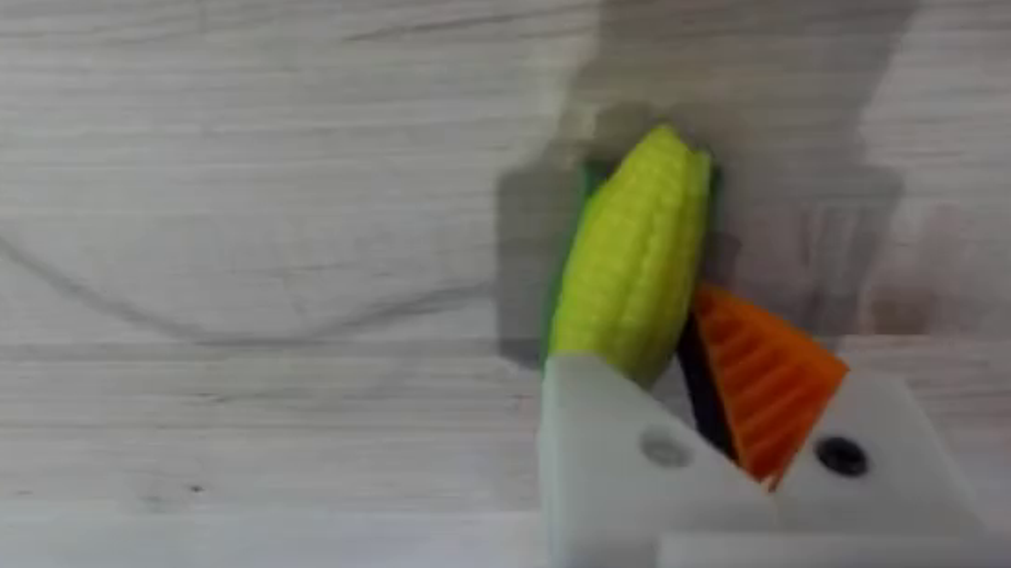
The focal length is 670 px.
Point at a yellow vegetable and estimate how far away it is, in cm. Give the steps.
Location: (638, 243)
Edge pixels: (576, 232), (698, 269)
Size in the image = sqrt((698 - 576)^2 + (269 - 232)^2) = 127 px
Real size ≈ 3.5 cm
Depth = focal length * real size / size in the image = 670 * 3.5 / 127 = 18.5 cm
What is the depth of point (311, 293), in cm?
20.4
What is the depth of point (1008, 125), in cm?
17.2
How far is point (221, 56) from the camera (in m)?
0.167
